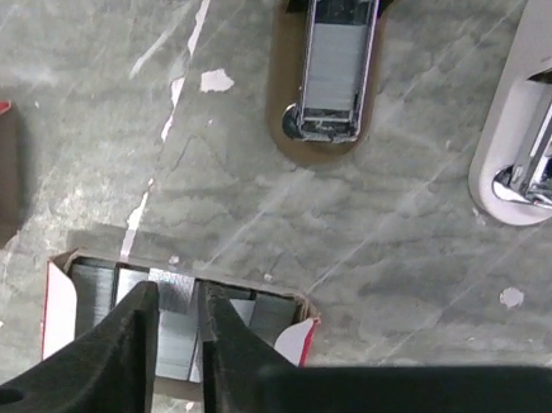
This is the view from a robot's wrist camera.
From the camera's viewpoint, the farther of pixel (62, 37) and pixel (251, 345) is pixel (62, 37).
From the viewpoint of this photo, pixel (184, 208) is 0.160 m away.
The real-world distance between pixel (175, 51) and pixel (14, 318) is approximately 0.097 m.
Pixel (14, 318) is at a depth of 0.164 m.
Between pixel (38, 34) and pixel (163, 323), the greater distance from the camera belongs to pixel (163, 323).
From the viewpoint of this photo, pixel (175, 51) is 0.147 m away.
